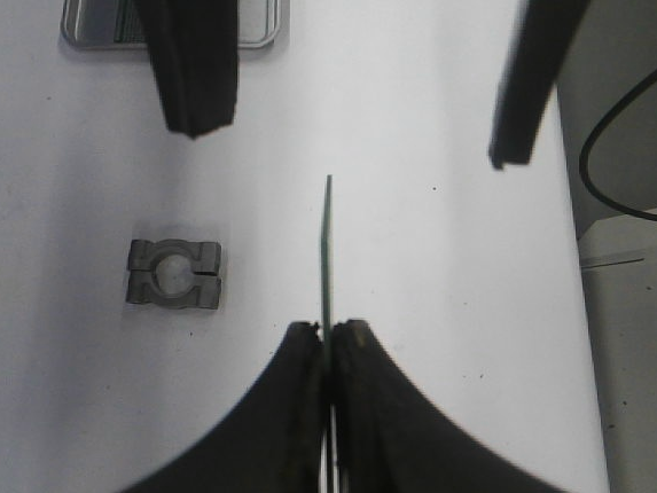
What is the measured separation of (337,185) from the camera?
0.350 meters

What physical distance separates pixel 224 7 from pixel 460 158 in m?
0.265

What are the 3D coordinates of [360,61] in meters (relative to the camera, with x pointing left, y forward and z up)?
(-0.021, 0.371, 0.123)

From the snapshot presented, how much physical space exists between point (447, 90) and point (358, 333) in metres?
0.287

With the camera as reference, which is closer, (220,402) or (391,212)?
(220,402)

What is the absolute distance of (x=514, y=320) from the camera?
32.8 centimetres

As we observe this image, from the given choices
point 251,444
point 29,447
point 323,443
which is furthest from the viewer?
point 29,447

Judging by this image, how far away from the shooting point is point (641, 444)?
0.674m

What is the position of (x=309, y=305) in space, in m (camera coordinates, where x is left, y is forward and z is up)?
(0.012, 0.333, -0.035)

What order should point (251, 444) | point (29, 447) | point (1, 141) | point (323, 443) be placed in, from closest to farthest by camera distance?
1. point (251, 444)
2. point (323, 443)
3. point (29, 447)
4. point (1, 141)

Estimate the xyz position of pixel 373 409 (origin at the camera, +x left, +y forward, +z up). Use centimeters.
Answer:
(-0.6, 8.3, -2.4)

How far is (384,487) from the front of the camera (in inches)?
2.61

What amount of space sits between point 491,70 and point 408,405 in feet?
1.078

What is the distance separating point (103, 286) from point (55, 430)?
0.083 metres

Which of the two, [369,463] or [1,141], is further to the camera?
[1,141]

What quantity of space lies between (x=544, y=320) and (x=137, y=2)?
0.960 ft

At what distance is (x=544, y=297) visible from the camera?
331 mm

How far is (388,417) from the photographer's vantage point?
8.0cm

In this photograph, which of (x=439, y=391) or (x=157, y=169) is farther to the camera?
(x=157, y=169)

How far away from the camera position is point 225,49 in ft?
0.365

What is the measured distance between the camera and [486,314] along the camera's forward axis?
329 millimetres

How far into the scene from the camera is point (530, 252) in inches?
13.28

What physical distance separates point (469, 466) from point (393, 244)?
27.6 centimetres
